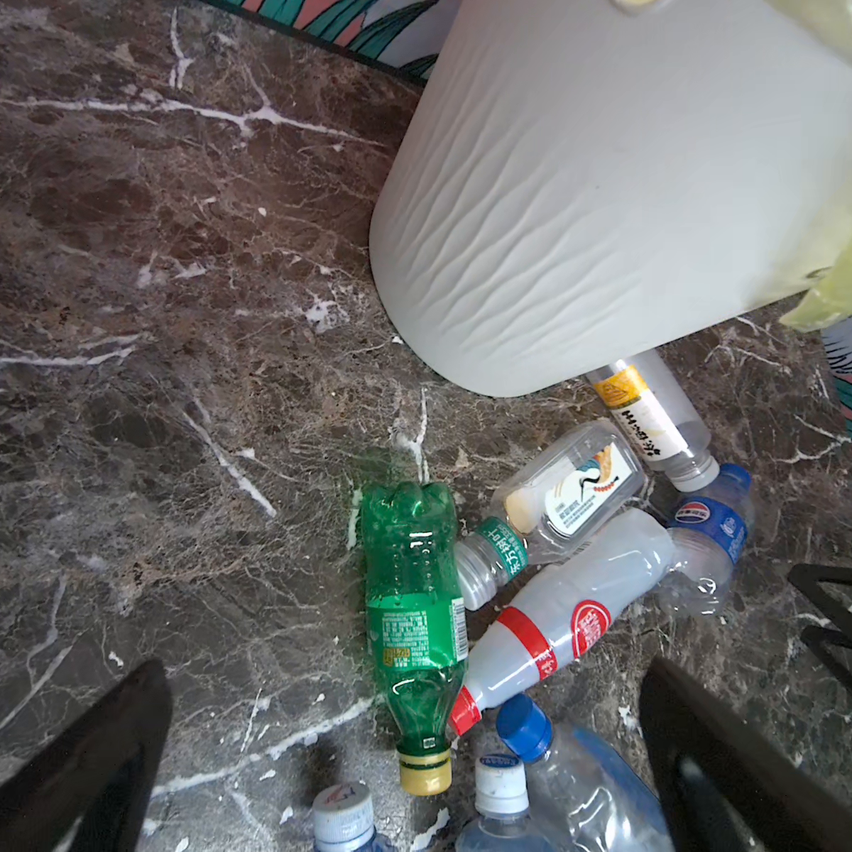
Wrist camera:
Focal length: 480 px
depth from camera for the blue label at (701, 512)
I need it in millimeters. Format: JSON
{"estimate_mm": 409}
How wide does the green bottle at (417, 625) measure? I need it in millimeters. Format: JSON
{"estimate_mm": 55}
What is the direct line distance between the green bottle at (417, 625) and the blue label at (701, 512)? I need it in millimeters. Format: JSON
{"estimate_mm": 286}
